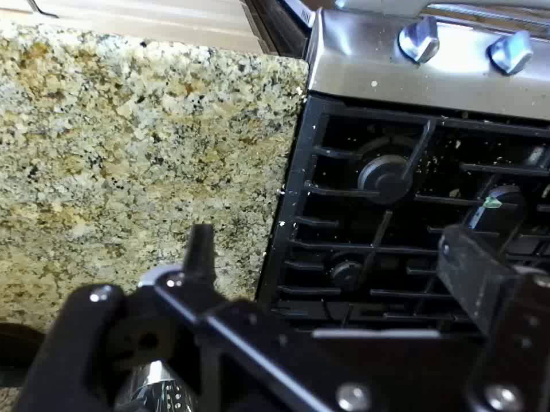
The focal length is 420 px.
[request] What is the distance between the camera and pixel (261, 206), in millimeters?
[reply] about 638 mm
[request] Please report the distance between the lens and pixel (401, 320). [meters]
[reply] about 0.803 m
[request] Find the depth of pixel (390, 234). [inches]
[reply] about 27.7 in
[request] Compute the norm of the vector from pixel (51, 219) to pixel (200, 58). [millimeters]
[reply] about 317 mm
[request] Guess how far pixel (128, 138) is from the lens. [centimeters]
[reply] about 53.7 cm
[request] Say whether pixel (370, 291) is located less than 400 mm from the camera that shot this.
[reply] no
